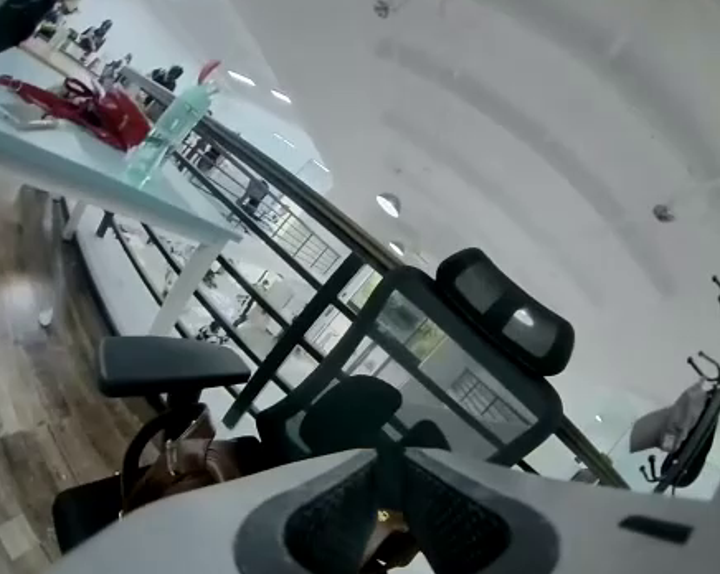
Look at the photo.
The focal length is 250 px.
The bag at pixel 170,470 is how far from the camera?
Close to 0.6 feet.
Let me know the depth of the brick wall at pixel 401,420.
This photo doesn't show any brick wall.
